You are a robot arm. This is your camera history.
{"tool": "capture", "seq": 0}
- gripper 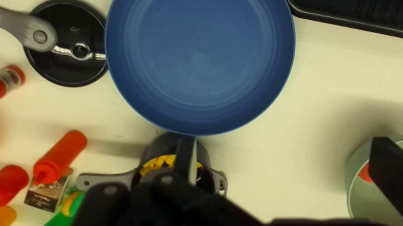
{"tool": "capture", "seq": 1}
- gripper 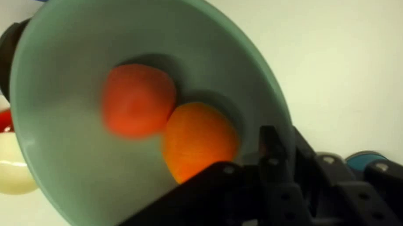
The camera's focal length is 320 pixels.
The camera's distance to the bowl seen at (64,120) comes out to 21 cm.
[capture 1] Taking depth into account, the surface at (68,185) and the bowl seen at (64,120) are 4 cm apart.
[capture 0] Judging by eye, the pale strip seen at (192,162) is 14 cm from the camera.
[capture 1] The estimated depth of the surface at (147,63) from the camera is 21 cm.
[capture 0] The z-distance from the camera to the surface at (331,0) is 44 cm.
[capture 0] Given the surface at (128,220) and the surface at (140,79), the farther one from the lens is the surface at (140,79).
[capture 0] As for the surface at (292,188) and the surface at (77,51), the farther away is the surface at (292,188).
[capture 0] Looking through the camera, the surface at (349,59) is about 47 cm away.
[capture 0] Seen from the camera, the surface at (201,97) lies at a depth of 48 cm.
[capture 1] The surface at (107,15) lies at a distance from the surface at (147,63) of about 5 cm.
